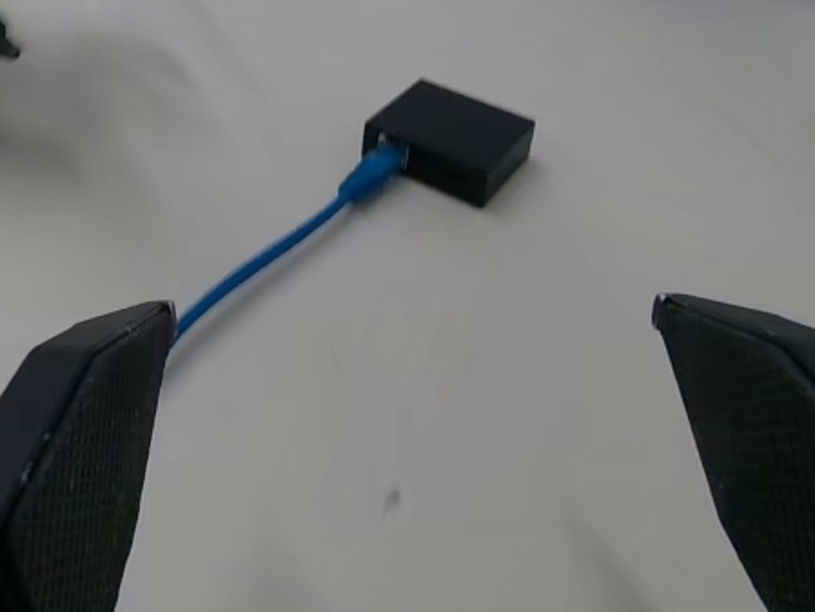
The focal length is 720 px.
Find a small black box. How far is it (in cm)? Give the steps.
Pixel: (465, 144)
Edges: (379, 111), (517, 168)
Size in the image = sqrt((517 - 379)^2 + (168 - 111)^2) = 149 px
Actual size: about 5.8 cm
Distance from the camera = focal length * actual size / size in the image = 720 * 5.8 / 149 = 28.0 cm
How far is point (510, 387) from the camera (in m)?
0.206
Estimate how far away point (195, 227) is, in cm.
25.1
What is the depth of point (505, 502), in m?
0.178
